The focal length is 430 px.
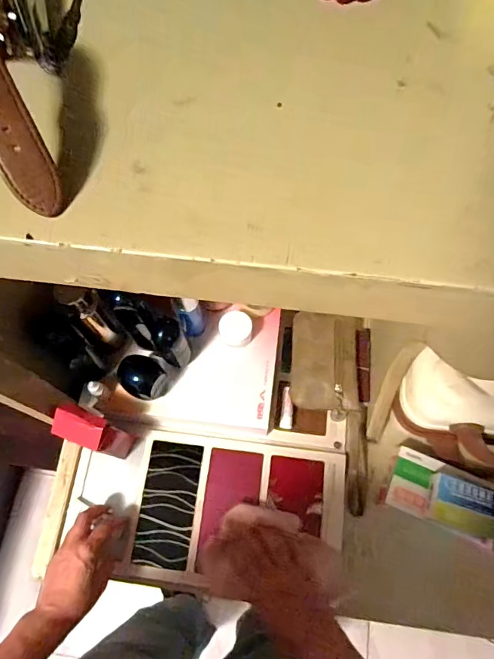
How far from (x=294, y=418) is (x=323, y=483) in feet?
0.36

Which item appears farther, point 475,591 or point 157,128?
point 475,591

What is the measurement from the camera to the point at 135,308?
545 mm

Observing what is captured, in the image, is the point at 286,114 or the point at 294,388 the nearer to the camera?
the point at 286,114

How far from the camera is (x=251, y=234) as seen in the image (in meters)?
0.15

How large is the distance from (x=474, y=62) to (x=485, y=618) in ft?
2.40

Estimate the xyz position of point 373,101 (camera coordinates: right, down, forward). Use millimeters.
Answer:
(50, -90, 182)

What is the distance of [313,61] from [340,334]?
0.54m

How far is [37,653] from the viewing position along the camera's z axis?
1.400ft

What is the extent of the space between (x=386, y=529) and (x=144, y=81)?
65.9cm

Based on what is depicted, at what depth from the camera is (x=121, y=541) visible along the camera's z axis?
0.61 metres

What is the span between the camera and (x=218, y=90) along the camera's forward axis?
183 millimetres

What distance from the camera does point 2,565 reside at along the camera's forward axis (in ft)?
4.21

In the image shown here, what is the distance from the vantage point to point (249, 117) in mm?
177

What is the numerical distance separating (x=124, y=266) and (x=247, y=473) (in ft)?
1.79

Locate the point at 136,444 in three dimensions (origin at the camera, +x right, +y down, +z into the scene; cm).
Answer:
(-17.5, 18.6, 65.9)

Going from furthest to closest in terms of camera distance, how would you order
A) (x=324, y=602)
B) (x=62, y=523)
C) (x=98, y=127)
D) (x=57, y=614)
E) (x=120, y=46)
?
1. (x=62, y=523)
2. (x=324, y=602)
3. (x=57, y=614)
4. (x=120, y=46)
5. (x=98, y=127)

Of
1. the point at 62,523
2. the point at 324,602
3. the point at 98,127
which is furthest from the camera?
the point at 62,523

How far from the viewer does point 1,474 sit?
1.28 meters

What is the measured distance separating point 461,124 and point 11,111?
0.538 feet

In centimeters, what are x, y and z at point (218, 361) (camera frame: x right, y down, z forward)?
(-4.4, 5.3, 66.0)

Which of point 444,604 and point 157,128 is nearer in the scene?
point 157,128

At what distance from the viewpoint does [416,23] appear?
199 millimetres
